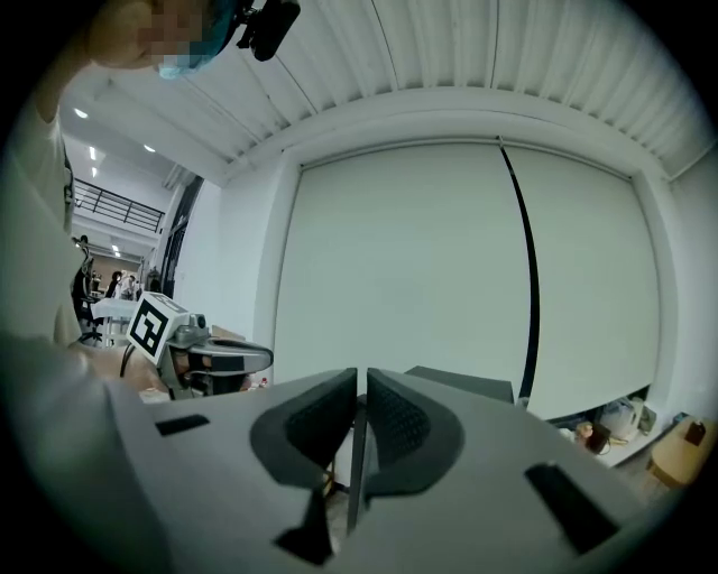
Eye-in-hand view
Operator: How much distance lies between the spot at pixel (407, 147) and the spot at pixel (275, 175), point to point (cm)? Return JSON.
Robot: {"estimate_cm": 116.7}
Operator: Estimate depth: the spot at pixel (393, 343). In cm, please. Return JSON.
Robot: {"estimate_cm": 96.6}
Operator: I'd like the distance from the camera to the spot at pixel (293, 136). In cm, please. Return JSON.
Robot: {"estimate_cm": 120.7}
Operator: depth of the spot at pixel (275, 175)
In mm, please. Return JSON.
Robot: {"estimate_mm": 1267}
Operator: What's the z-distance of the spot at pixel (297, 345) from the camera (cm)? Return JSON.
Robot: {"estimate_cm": 116.4}
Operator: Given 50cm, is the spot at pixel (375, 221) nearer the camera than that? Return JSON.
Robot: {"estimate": false}
